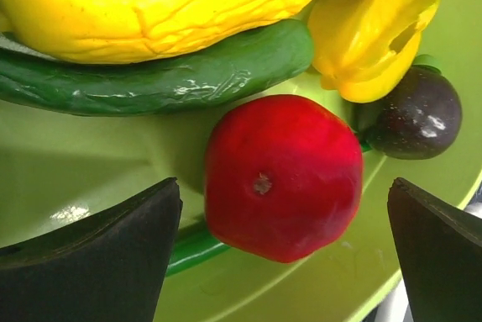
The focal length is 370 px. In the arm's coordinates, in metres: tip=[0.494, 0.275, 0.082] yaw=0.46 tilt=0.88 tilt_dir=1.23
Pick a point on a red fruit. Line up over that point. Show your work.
Red fruit: at (283, 153)
Going straight down, the gripper lands at: (283, 183)
Offset right in the image ≈ -0.005 m
Offset up in the image ≈ 0.016 m
Image right, in the arm's axes = (cos(yaw), sin(yaw)) = (cos(0.46), sin(0.46)) = (0.896, 0.444)
Image up, in the arm's axes = (-sin(yaw), cos(yaw)) = (-0.444, 0.896)
Move = offset right · image right + offset up · image up = -0.005 · (0.896, 0.444) + 0.016 · (-0.444, 0.896) = (-0.012, 0.012) m
Goal = tip + move = (0.494, 0.275) + (-0.012, 0.012) = (0.482, 0.287) m
Length of the move = √((-0.012)² + 0.012²) = 0.017 m
Lined up already (within 0.02 m)? 0.017 < 0.02, so yes
